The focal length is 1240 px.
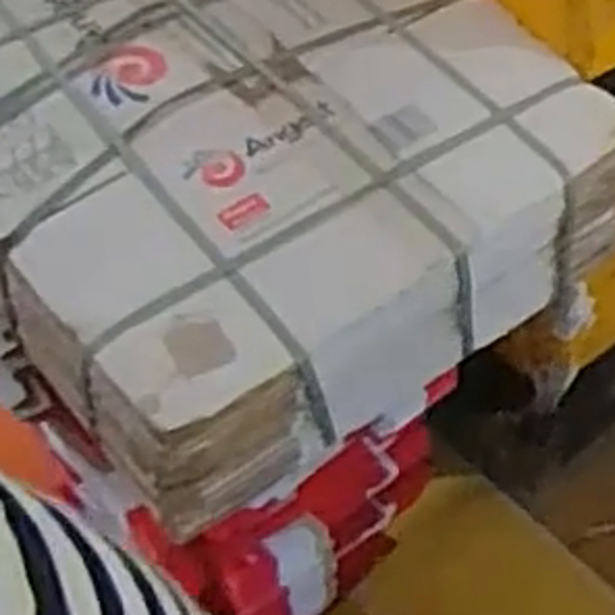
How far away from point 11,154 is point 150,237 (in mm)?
163

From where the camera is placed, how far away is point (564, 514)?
1395mm

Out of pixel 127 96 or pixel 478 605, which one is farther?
pixel 478 605

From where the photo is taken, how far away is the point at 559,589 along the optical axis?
1.313m

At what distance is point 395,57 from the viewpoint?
97.0 cm

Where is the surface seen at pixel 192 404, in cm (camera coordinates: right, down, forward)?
(-7.3, 6.2, 81.1)

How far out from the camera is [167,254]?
1044mm

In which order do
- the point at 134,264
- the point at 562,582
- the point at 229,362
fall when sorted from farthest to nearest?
the point at 562,582 > the point at 134,264 > the point at 229,362

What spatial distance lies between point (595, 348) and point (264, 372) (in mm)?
570

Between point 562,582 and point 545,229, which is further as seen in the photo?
point 562,582

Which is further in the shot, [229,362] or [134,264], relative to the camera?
[134,264]

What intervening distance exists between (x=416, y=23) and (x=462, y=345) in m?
0.265

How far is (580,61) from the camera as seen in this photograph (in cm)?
100.0

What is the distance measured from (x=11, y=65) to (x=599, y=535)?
31.92 inches

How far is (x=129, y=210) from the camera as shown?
1.042m

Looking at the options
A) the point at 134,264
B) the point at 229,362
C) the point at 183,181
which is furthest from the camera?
the point at 134,264

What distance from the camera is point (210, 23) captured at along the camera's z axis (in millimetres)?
999

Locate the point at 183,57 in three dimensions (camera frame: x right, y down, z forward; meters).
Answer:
(-0.095, -0.194, 0.975)

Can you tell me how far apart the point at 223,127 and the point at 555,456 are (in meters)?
0.667

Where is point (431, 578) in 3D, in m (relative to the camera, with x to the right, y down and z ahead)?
(0.135, 0.297, 1.351)

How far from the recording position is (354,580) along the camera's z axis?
1347 mm

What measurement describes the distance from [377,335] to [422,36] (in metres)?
0.272

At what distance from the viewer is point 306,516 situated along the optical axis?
1181 millimetres
